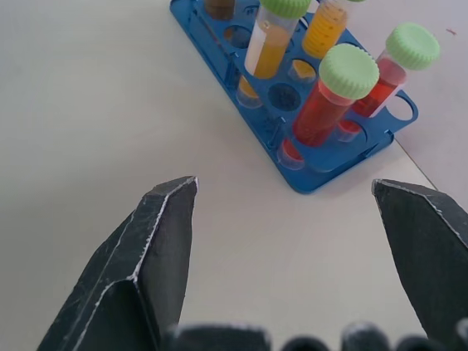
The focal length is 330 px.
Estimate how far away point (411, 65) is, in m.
0.22
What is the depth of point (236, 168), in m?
0.28
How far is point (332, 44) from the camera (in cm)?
27.4
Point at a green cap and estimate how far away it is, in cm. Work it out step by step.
Location: (411, 46)
Opposite edges: (394, 29), (430, 64)
Apparent size = √((430 - 394)² + (64 - 29)²) = 50 px
Real size ≈ 3.4 cm
Depth = focal length × real size / apparent size = 330 × 3.4 / 50 = 22.4 cm
